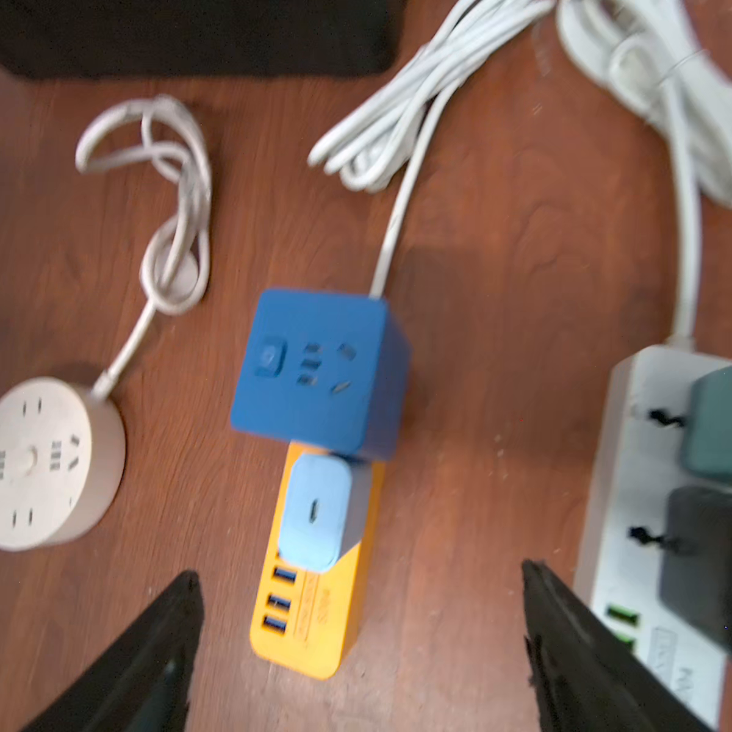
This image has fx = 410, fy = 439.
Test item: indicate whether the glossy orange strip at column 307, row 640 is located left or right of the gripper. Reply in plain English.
Going by the photo, left.

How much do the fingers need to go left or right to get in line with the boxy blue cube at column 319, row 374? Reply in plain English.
I'd say 2.1cm to the left.

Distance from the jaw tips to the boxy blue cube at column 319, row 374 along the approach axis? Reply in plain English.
8.3cm or so.

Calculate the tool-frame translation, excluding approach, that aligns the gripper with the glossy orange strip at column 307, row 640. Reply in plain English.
Move 3.0cm to the left and 10.8cm down.

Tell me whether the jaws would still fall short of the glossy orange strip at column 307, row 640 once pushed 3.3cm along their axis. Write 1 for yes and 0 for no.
1

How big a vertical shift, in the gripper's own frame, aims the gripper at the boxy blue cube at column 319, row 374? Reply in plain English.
Go 0.9cm up.

